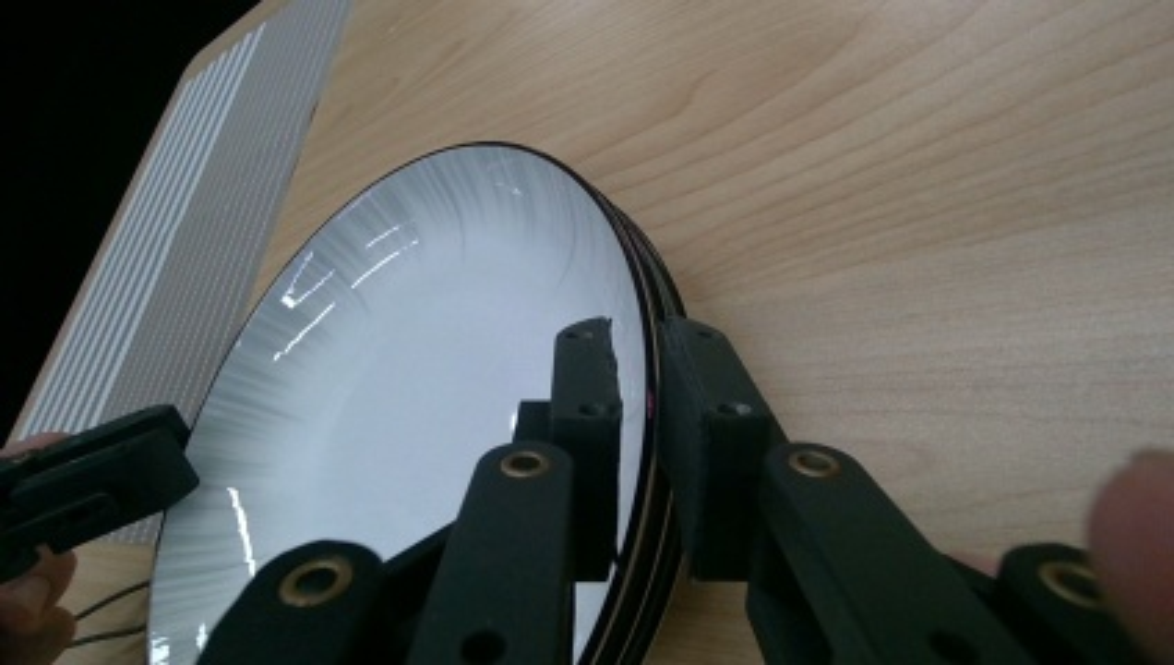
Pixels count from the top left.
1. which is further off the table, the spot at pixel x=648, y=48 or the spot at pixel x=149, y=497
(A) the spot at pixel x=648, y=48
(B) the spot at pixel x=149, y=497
B
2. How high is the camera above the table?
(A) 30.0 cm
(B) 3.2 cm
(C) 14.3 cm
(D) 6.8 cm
C
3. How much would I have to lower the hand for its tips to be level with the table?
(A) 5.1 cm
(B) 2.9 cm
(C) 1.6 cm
A
